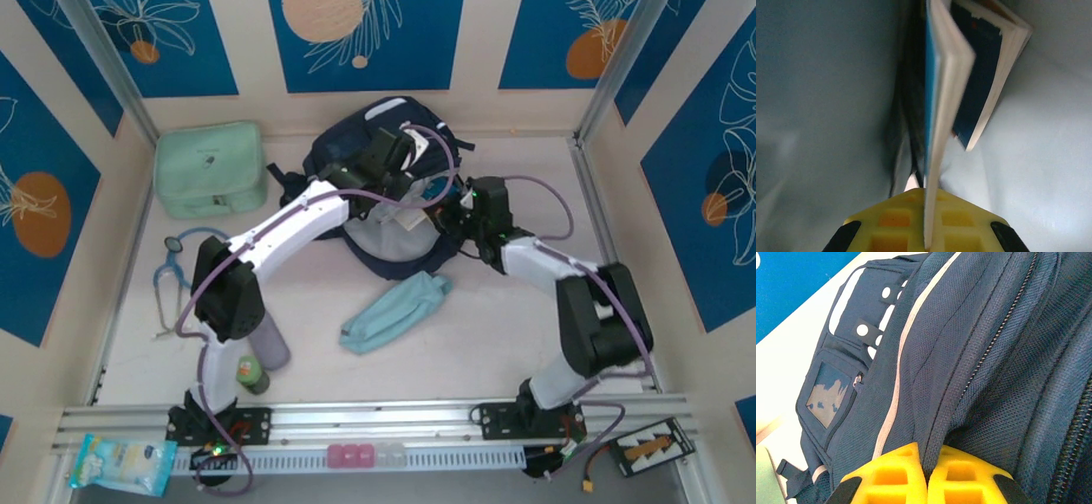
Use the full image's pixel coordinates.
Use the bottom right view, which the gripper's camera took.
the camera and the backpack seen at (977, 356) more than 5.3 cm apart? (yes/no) yes
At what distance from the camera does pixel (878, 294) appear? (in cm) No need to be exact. 29 cm
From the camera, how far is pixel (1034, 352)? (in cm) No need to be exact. 8 cm
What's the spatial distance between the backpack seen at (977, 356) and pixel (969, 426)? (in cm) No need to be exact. 3 cm
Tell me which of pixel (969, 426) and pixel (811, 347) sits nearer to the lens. pixel (969, 426)
